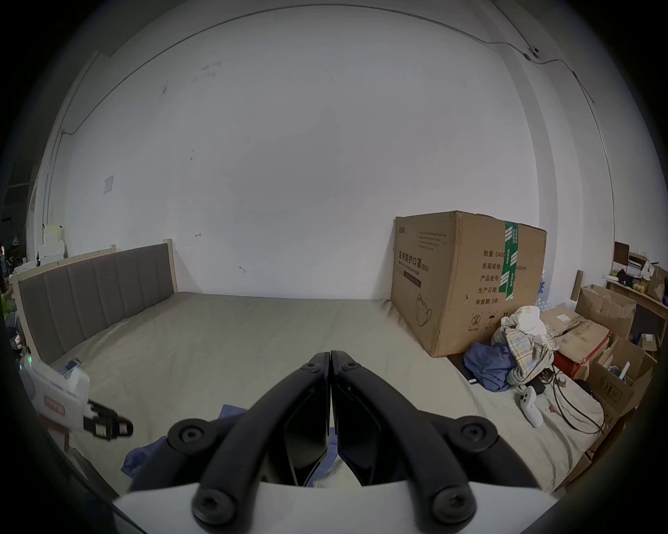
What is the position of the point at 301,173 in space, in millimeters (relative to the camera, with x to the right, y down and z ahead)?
(-185, -540, 1041)

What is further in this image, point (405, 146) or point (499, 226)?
point (405, 146)

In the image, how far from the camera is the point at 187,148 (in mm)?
971

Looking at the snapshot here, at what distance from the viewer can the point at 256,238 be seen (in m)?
1.114

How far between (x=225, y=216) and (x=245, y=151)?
424mm

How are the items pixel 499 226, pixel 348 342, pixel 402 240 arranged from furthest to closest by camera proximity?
pixel 402 240
pixel 348 342
pixel 499 226

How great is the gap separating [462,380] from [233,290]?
128.2 cm

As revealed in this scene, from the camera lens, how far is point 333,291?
1183 mm

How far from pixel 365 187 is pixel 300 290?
28.21 inches

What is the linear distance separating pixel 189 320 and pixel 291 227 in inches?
29.24

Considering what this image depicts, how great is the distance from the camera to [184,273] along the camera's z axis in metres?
1.149

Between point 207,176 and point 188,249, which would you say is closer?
point 207,176

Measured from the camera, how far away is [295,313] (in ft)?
3.116

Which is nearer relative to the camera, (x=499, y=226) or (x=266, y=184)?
(x=499, y=226)

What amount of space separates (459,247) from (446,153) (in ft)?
2.972

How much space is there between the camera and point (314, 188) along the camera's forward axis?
3.478 feet

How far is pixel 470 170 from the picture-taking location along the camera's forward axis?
102.2 centimetres

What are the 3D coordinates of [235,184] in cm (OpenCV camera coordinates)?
(-60.6, -50.8, 104.4)

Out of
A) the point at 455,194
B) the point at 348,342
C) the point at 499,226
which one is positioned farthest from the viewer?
the point at 455,194

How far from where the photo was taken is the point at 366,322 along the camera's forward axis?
2.844ft

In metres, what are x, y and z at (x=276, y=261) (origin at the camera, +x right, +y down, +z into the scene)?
(-0.341, -0.034, 1.144)

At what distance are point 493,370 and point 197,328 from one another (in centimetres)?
111.6

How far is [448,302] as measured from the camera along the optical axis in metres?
0.551
